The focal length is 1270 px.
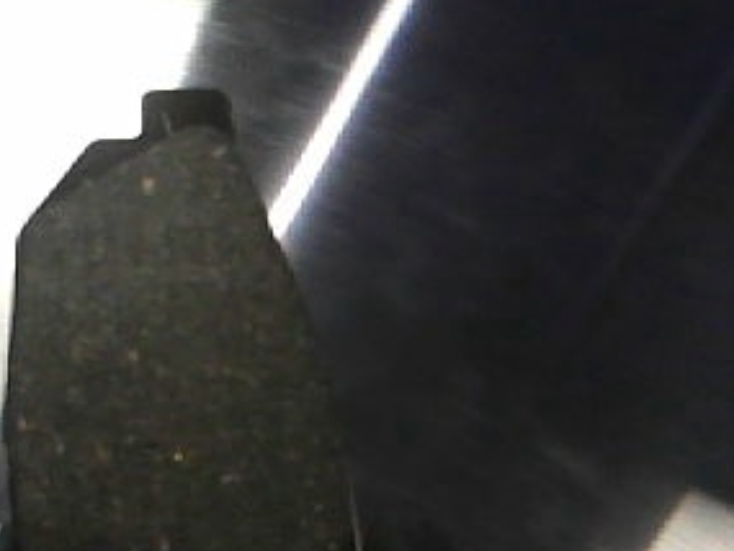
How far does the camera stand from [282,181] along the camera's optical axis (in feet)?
1.059

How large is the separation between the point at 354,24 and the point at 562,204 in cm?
7.5

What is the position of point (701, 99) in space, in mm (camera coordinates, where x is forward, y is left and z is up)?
(346, -85, 45)

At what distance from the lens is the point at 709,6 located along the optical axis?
1.179ft

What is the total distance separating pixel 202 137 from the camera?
14.2 cm

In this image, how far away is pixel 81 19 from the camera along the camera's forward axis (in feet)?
1.100

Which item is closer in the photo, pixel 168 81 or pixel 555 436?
pixel 555 436

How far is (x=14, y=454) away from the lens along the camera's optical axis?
0.125 metres

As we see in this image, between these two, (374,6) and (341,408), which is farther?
(374,6)

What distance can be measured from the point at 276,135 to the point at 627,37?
0.320ft

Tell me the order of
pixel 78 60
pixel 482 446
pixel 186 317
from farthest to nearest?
pixel 78 60 → pixel 482 446 → pixel 186 317

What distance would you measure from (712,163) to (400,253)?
0.275 ft

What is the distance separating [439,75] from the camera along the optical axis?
34.0 centimetres

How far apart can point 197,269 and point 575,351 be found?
7.33 inches

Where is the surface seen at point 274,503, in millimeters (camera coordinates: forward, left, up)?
(129, 9, -23)

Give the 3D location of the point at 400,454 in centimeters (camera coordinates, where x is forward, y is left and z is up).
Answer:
(29.2, -0.8, -4.1)

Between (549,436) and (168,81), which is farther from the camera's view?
(168,81)

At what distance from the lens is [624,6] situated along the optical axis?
357 mm

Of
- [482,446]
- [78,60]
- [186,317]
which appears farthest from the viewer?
[78,60]

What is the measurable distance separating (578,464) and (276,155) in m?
0.106

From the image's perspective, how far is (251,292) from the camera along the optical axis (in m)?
0.137

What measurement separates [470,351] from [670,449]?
4.9cm

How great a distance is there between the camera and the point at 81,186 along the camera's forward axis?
0.137m
